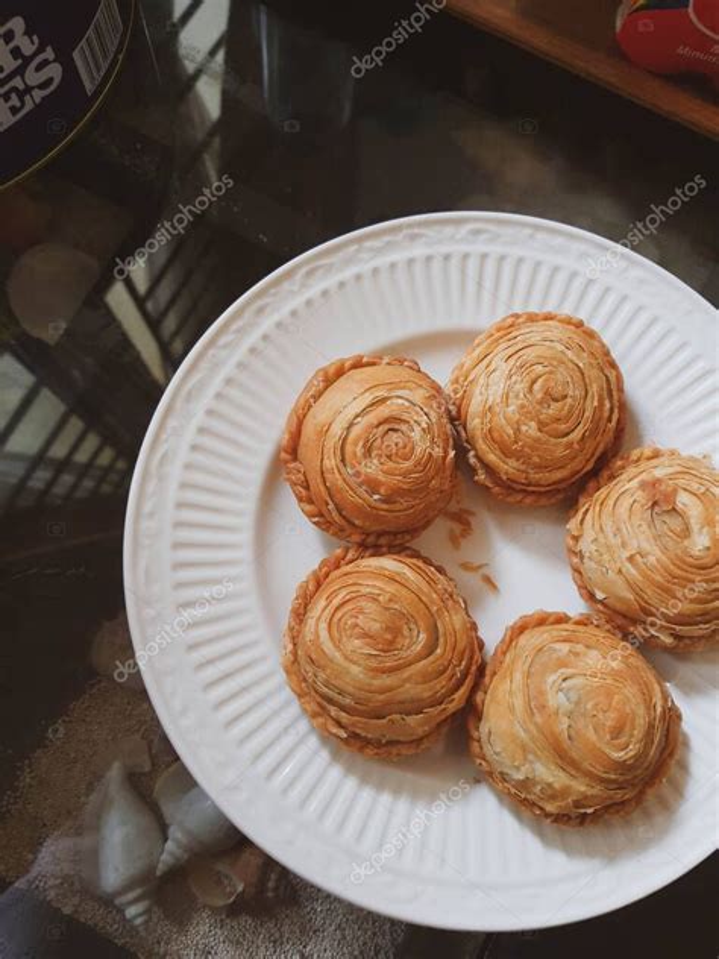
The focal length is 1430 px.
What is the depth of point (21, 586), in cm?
55.9
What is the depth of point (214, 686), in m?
0.509
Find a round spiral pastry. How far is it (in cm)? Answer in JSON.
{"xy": [572, 720], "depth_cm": 48.2}
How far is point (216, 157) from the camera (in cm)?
60.6
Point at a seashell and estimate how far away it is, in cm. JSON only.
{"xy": [128, 847], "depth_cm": 53.6}
